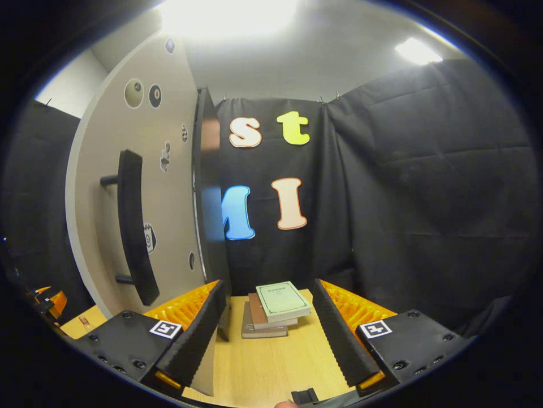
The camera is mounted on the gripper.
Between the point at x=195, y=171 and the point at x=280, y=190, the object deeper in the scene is the point at x=280, y=190.
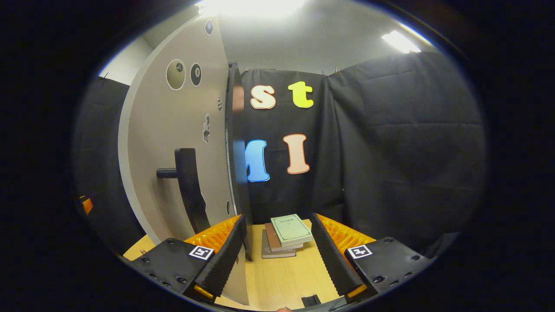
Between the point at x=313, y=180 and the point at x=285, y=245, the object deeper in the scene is the point at x=313, y=180.
